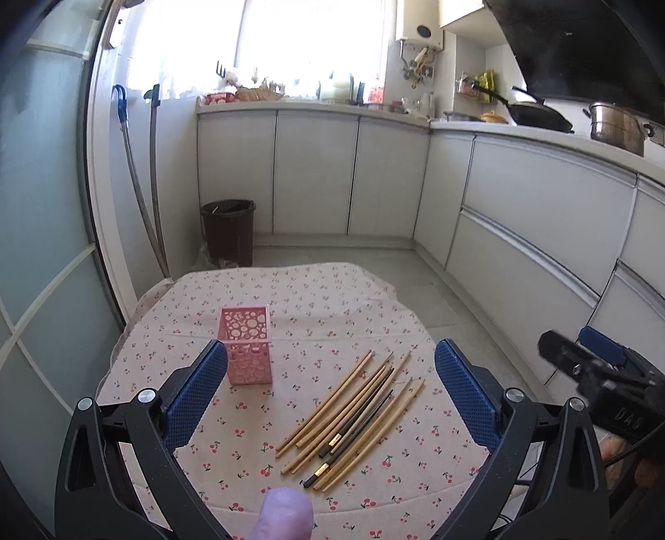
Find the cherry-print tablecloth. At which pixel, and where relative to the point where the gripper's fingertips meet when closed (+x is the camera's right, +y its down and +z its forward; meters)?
(299, 299), offset (-0.071, 0.026, 0.420)

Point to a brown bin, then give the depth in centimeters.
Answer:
[229,233], 101.7 centimeters

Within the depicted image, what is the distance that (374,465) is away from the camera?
10.03 inches

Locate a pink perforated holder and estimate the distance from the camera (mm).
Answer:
(245, 343), 301 mm

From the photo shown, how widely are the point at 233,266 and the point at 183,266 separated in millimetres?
242

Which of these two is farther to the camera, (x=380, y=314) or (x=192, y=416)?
(x=380, y=314)

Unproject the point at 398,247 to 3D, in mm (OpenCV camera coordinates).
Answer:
(395, -143, 1509)

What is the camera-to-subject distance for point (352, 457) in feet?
0.863

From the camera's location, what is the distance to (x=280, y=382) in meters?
0.366

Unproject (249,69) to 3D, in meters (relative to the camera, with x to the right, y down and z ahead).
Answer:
(-0.602, -1.467, 1.361)

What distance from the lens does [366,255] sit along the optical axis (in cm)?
141.4

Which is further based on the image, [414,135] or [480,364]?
[414,135]

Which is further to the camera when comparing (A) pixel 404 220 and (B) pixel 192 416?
(A) pixel 404 220

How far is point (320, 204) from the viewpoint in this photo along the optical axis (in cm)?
130.7

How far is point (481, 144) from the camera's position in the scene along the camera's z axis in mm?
811

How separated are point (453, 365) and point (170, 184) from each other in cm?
107.9

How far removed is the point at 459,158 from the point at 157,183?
1.237 meters

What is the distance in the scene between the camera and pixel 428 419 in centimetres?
31.6

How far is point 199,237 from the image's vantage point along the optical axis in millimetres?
1212

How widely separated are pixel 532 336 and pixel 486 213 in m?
0.489
